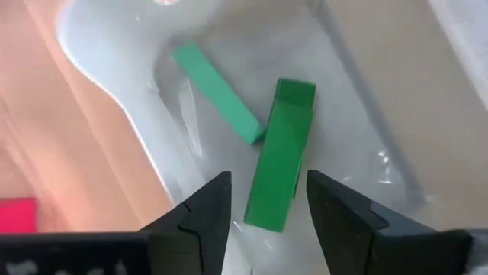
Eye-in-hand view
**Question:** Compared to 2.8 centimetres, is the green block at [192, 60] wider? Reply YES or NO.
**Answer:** NO.

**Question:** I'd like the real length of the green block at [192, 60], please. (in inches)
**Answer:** 2.9

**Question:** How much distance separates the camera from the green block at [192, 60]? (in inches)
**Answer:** 6.0

